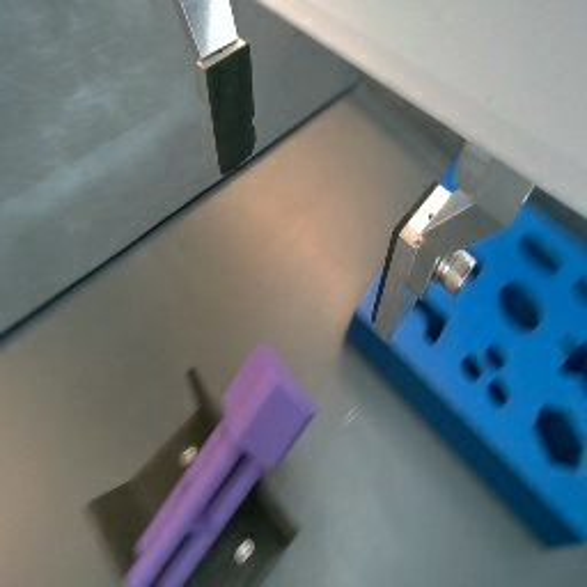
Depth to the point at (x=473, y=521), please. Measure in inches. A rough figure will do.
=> It's 13 in away.
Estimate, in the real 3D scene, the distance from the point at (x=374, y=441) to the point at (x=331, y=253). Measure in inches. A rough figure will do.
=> I'd say 7 in.
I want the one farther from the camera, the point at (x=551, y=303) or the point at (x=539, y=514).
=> That's the point at (x=551, y=303).
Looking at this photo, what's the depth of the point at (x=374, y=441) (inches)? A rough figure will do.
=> Somewhere near 13 in.
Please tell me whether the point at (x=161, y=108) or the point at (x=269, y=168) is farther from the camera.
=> The point at (x=269, y=168) is farther.
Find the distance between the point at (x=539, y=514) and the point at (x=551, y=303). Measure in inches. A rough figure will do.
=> Roughly 6 in in a straight line.
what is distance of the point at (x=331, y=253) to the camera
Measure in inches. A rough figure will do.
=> The point at (x=331, y=253) sits about 17 in away.
